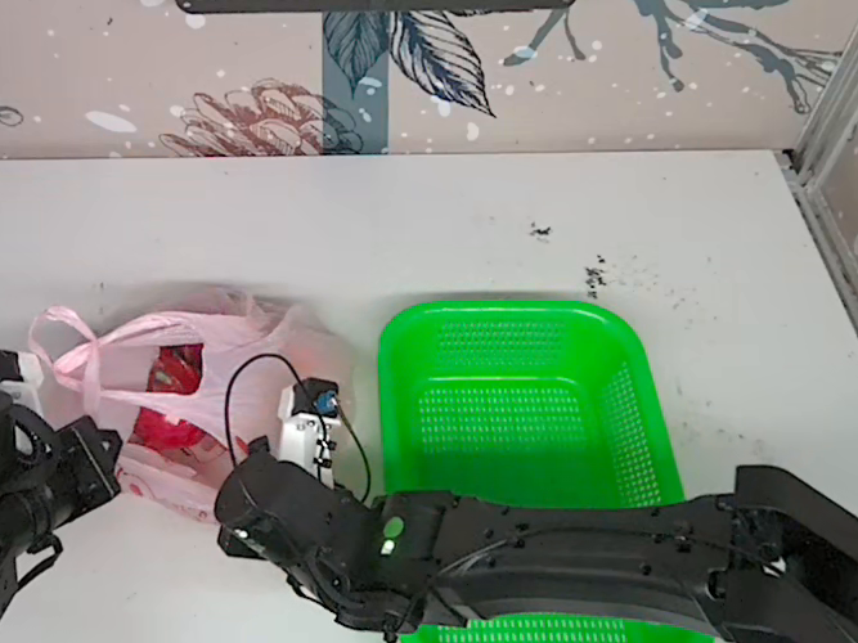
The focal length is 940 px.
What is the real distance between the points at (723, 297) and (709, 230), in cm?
10.5
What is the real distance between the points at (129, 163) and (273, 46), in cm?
27.0
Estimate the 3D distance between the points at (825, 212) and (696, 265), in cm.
26.1
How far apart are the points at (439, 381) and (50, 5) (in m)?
0.637
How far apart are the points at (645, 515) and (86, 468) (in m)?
0.409
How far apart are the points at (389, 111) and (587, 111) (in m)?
0.263
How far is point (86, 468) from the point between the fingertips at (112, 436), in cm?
10.8
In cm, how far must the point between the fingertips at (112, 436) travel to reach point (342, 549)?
27.9
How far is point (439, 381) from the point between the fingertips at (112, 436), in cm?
37.1
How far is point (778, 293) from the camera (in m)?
1.114
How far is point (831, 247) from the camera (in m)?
1.219
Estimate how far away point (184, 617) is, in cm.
86.4
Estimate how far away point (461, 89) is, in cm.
122.9
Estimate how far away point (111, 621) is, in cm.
86.6
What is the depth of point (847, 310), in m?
1.109
